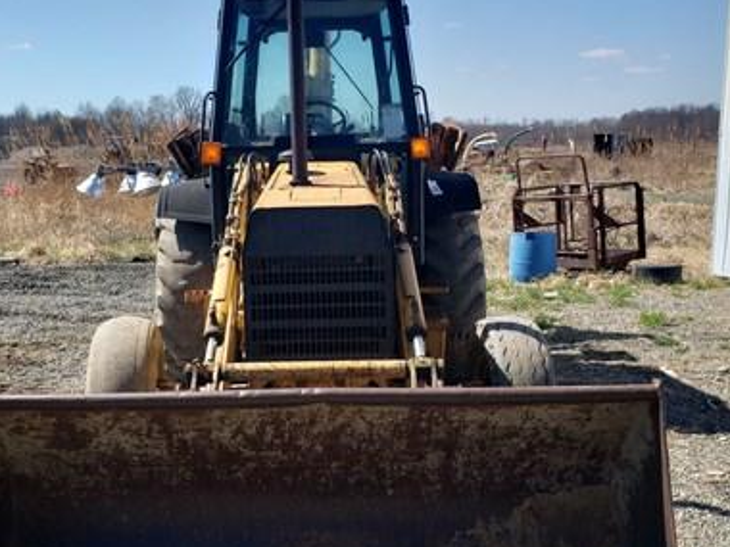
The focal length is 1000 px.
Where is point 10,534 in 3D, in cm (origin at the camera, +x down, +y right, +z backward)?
(97, -132, -367)

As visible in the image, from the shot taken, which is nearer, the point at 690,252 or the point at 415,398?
the point at 415,398

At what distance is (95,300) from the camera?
478 inches

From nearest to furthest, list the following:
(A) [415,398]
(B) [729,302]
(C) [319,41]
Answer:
(A) [415,398] < (C) [319,41] < (B) [729,302]

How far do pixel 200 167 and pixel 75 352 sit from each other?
3381 millimetres

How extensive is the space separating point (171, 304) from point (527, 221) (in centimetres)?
842

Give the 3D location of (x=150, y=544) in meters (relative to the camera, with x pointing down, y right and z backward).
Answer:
(1.01, -0.80, -3.67)

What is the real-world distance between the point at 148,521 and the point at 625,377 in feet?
15.6

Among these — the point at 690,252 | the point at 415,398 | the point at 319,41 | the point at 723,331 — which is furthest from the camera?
the point at 690,252

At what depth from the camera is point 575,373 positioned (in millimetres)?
7792

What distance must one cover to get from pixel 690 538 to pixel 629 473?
1.10 metres

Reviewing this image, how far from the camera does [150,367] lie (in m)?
4.90

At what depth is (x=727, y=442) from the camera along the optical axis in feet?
19.6

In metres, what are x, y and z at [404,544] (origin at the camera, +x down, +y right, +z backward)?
(1.00, 0.15, -3.69)

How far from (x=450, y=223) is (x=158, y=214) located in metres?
1.81

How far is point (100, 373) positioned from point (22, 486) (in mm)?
1141

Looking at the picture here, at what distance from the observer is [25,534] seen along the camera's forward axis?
12.1ft

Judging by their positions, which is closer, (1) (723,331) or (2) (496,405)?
(2) (496,405)

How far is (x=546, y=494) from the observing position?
375 centimetres

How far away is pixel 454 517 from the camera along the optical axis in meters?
3.72

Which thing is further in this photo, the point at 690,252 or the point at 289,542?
the point at 690,252

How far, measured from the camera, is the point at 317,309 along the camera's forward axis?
469 cm

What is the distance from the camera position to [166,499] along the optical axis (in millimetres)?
3713
